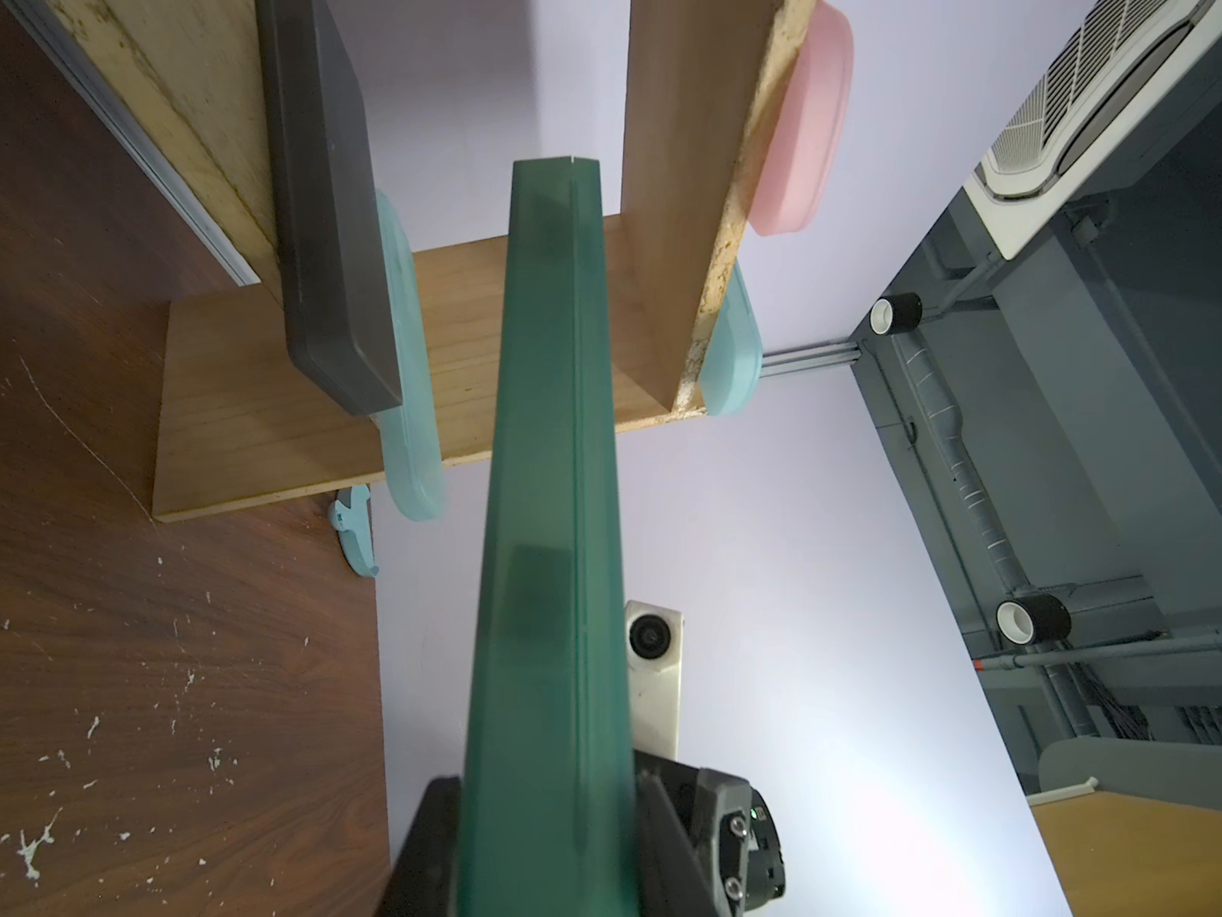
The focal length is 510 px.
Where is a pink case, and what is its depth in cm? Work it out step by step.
Location: (813, 112)
Endpoints: (780, 114), (840, 133)
Size in the image = √((840 − 780)² + (133 − 114)²) = 63 px
True size ≈ 2.6 cm
Distance from the camera = focal length × true size / size in the image = 510 × 2.6 / 63 = 21.0 cm
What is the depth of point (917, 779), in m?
0.75
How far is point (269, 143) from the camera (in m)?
0.23
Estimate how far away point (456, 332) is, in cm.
44.0
